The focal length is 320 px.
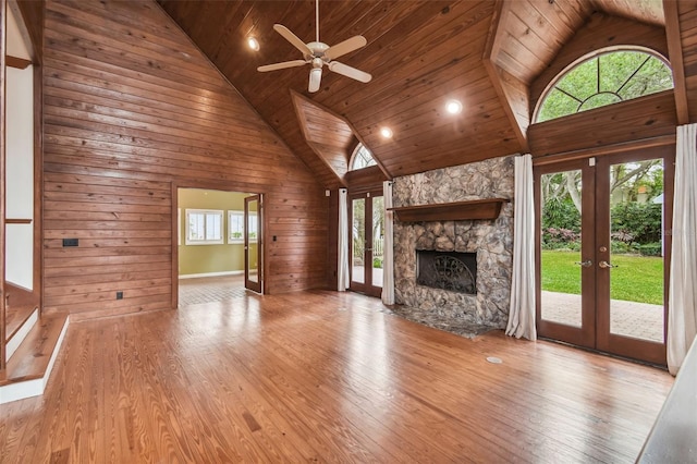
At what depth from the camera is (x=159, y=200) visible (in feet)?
17.8

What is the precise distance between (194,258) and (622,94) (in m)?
9.59

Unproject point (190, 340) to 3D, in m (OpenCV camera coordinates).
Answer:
(-1.98, 1.35, 3.96)

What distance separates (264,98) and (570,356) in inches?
240

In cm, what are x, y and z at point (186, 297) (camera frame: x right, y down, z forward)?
(-328, 134, 641)

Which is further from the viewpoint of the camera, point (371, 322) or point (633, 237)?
point (371, 322)

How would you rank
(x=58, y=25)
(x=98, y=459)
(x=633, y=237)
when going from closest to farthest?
(x=98, y=459) < (x=633, y=237) < (x=58, y=25)

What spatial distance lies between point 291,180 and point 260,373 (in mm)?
4708

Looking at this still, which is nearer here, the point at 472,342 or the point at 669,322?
the point at 669,322

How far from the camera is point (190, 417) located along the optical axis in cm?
232

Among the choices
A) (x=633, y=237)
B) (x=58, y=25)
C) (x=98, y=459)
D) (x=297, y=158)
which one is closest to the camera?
(x=98, y=459)

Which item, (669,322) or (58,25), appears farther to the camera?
(58,25)

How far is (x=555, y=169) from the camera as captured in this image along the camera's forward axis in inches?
154

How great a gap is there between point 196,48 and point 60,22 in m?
1.85

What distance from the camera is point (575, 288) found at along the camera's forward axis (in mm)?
3791

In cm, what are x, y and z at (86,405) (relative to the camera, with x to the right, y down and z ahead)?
(-205, 136, 247)

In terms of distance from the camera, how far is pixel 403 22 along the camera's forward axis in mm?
3469

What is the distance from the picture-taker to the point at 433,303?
5.32 m

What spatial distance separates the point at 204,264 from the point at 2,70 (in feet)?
24.1

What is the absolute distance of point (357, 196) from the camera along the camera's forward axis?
695 centimetres

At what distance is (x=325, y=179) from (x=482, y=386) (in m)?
5.42

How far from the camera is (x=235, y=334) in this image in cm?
418

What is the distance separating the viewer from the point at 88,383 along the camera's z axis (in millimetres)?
2828
